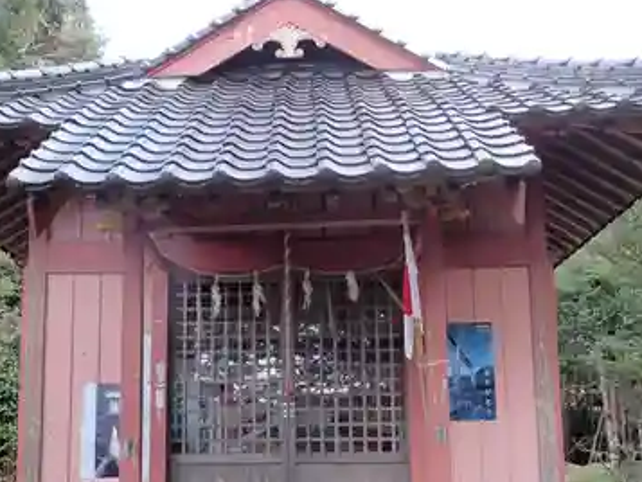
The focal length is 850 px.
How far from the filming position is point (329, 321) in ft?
18.8

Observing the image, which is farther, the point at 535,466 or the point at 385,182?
the point at 535,466

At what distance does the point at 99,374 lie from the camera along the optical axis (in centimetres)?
579

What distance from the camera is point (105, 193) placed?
433 cm

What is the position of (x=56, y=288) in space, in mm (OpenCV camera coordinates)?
(-1857, 335, 5907)

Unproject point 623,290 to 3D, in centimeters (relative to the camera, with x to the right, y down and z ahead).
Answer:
(494, 83, 1414)

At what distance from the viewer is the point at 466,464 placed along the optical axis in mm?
5602

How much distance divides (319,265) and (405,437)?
127cm

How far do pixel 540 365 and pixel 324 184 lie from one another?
2.25m

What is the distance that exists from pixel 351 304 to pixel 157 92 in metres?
2.15

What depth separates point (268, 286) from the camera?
5822 mm

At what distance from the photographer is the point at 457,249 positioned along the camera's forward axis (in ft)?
19.5

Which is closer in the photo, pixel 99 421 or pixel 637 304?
pixel 99 421

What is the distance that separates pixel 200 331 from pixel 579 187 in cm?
309

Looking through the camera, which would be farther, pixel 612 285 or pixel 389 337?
pixel 612 285

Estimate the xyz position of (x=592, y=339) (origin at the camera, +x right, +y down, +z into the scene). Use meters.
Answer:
(4.74, 1.73, 14.99)

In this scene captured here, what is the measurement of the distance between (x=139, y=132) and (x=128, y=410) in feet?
5.51

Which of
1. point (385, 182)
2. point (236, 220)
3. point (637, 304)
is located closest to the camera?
point (385, 182)

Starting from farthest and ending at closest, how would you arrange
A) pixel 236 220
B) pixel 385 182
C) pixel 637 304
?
pixel 637 304, pixel 236 220, pixel 385 182

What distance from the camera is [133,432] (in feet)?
15.5

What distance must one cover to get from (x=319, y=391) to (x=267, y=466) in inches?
23.8

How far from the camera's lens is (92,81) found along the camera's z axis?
667 cm

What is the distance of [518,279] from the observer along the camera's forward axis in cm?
589
